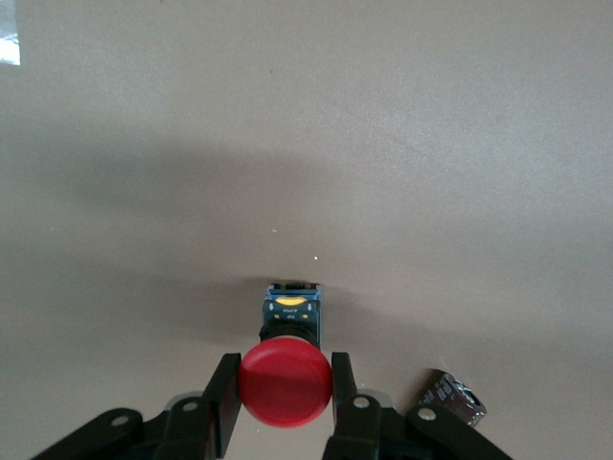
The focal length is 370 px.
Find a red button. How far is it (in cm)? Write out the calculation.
Pixel: (283, 374)
Edge pixels: (284, 337), (284, 426)
Apparent size = 426 - 337 = 89 px
Real size ≈ 3.5 cm
Depth = focal length · real size / apparent size = 370 · 3.5 / 89 = 14.6 cm
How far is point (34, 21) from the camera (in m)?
0.183
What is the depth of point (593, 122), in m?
0.199
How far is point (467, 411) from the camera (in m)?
0.208
